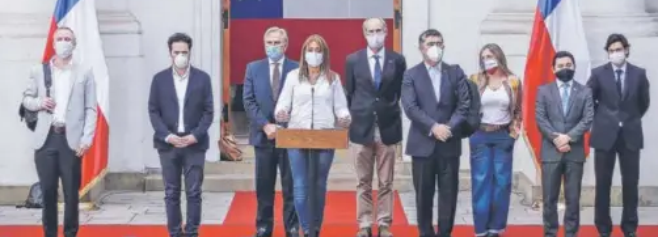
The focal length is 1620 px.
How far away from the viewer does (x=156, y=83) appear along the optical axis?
12042 mm

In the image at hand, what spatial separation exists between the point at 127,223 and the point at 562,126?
13.2 feet

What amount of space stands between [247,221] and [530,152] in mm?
2833

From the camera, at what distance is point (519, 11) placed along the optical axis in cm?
1623

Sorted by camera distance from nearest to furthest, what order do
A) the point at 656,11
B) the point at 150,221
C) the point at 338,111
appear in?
the point at 338,111
the point at 150,221
the point at 656,11

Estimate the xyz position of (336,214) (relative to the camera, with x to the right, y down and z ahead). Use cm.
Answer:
(7, 87, 1469)

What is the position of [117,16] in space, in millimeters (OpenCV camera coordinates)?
(-2133, -1030, 16270)

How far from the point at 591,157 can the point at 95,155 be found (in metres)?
4.68

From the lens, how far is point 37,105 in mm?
11769

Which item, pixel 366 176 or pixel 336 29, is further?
pixel 336 29

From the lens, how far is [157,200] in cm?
1569

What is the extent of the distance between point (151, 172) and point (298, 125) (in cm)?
509

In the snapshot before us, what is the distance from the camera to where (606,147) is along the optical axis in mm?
12898

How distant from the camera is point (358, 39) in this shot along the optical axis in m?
16.9

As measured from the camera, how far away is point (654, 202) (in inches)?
606

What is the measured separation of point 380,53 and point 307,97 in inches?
42.6

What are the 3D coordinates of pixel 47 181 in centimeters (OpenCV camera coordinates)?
(-207, 46, 1188)

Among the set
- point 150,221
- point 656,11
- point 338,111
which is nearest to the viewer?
point 338,111

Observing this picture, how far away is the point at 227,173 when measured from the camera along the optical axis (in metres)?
16.7

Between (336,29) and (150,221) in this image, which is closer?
(150,221)

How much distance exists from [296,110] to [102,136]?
3654 millimetres

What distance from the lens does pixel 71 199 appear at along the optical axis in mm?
11949
